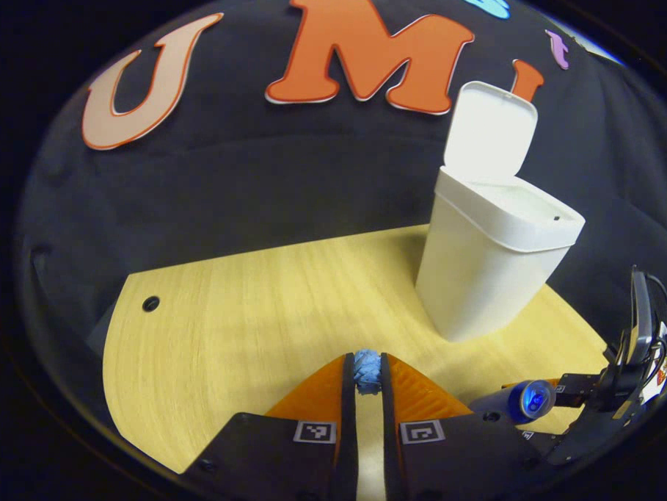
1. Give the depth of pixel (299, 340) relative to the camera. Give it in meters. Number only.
0.374
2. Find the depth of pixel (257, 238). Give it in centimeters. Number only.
49.4
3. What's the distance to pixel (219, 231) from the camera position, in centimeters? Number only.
44.0
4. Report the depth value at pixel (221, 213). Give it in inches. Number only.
16.2
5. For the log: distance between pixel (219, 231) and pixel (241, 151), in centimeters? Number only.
18.9
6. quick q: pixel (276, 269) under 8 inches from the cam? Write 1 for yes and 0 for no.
0
